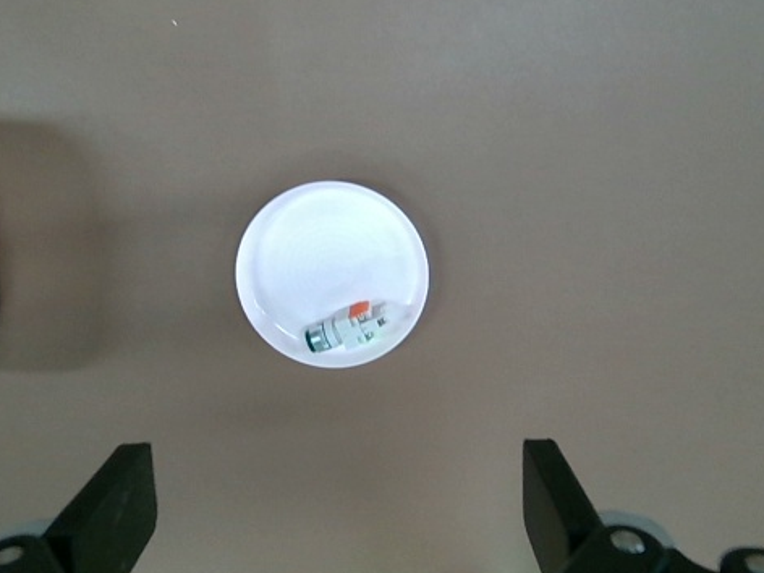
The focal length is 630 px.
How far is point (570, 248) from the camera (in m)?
0.603
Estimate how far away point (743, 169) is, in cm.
58.3
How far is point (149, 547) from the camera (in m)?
0.683
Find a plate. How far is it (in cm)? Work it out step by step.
Pixel: (329, 246)
Endpoints: (237, 274), (428, 274)
Size in pixels = 428 - 237 = 191 px
True size ≈ 18.3 cm
Distance = focal length * true size / size in pixels = 630 * 18.3 / 191 = 60.4 cm
